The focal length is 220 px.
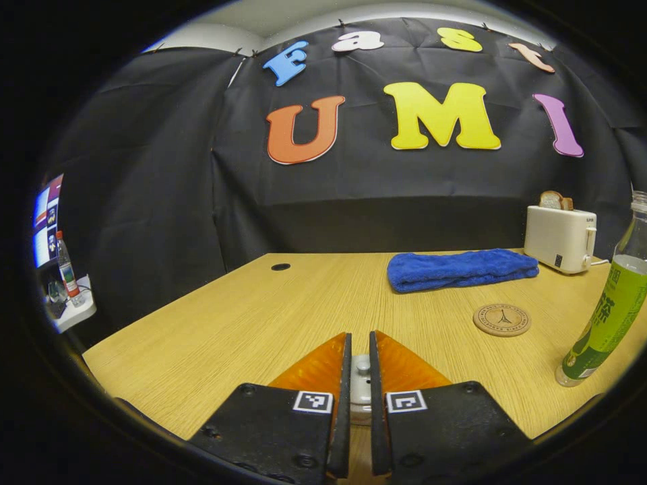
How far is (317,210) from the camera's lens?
667 millimetres

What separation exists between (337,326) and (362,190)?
1.482 feet

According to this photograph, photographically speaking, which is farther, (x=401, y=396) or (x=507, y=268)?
(x=507, y=268)

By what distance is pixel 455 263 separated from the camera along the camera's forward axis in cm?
36.6

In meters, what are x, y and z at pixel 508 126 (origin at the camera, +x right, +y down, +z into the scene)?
(0.523, -0.410, 0.365)

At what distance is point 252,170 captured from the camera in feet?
2.404

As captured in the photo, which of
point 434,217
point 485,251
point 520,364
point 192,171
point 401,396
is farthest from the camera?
point 192,171

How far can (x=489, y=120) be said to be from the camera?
39.2 centimetres

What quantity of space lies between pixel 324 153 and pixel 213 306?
1.874 feet

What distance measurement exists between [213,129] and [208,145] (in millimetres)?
95

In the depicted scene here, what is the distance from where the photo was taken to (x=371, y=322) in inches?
10.83

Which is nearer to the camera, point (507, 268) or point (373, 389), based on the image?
point (373, 389)

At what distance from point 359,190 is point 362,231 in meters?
0.136

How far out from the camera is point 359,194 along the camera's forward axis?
604 millimetres

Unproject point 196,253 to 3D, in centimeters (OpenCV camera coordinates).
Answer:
(-50.7, 4.5, 74.5)

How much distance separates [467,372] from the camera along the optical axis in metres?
0.138

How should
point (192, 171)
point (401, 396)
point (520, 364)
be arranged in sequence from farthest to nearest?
point (192, 171)
point (520, 364)
point (401, 396)

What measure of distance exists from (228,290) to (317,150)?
0.534 m

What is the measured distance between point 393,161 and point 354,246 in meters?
0.317

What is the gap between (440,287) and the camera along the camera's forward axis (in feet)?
1.120

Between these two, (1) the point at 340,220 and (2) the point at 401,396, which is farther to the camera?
(1) the point at 340,220

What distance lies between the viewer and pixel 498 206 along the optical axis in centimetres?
44.4

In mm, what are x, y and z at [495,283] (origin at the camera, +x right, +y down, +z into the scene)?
(318, 89, 301)
